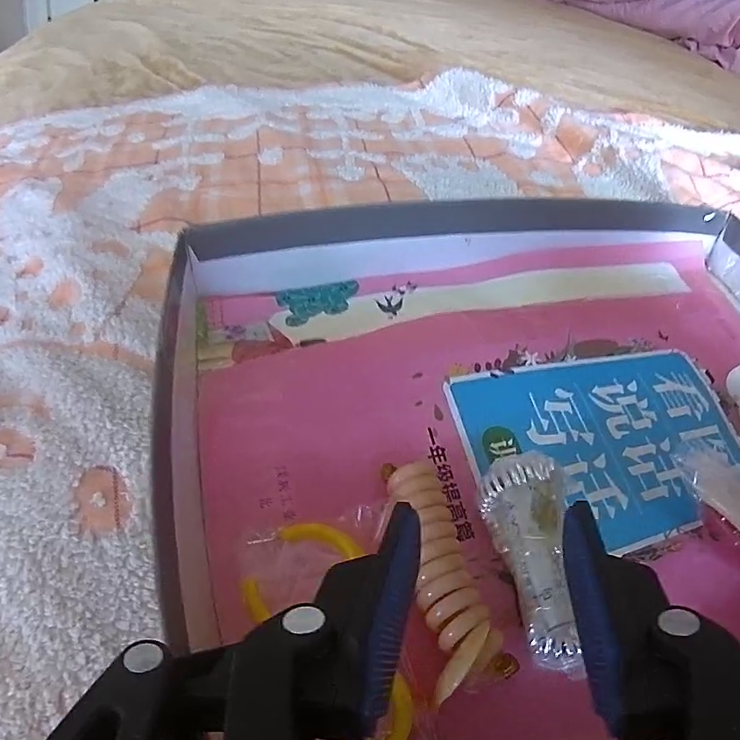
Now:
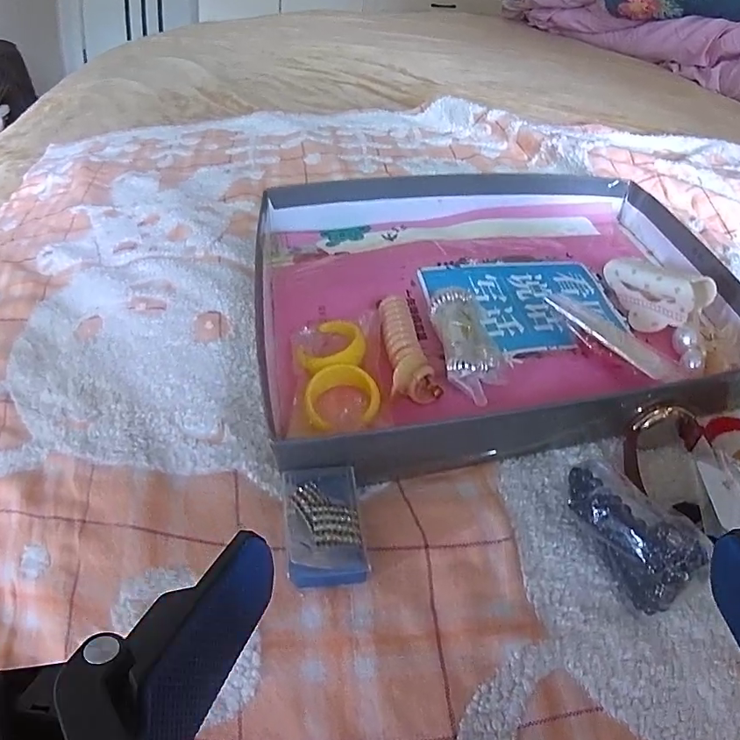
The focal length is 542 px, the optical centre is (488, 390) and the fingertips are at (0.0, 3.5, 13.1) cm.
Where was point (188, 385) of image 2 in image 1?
[76, 632]
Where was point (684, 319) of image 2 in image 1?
out of view
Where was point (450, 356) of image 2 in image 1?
[532, 612]
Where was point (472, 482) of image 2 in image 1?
out of view
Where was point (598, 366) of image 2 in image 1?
[737, 563]
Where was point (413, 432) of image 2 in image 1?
out of view
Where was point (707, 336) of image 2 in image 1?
out of view
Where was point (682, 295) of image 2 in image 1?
out of view
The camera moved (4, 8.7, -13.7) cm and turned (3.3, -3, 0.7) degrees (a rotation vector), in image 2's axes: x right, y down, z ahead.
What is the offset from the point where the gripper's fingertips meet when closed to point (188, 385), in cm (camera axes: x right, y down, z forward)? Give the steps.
Match in image 1: (76, 632)
Lens distortion: too large to triangulate
Depth by eye ≈ 25.6 cm
Right of the camera ≈ -16.0 cm
Down from the camera ≈ -0.3 cm
From the fingertips = (right, down, depth) - fingertips = (-16.0, -0.3, 25.6) - (0.0, 3.5, 13.1) = (-16.0, -3.8, 12.5) cm
Would closing now pinch that exact spot? no
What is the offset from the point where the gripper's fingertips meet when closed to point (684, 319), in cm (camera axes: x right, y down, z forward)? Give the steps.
Match in image 1: out of view, so can't triangulate
Depth by eye ≈ 31.6 cm
Right of the camera ≈ 12.0 cm
Down from the camera ≈ -4.4 cm
From the fingertips = (right, down, depth) - fingertips = (12.0, -4.4, 31.6) - (0.0, 3.5, 13.1) = (12.0, -7.9, 18.5) cm
Would closing now pinch that exact spot? no
